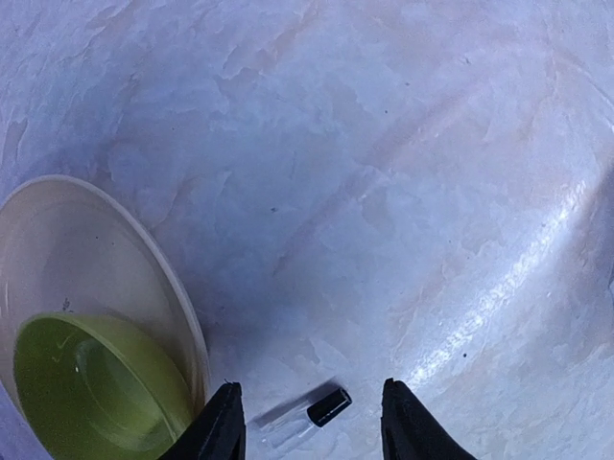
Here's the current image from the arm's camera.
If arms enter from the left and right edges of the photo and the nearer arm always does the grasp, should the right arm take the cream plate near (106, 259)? No
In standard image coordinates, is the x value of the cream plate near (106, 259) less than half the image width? Yes
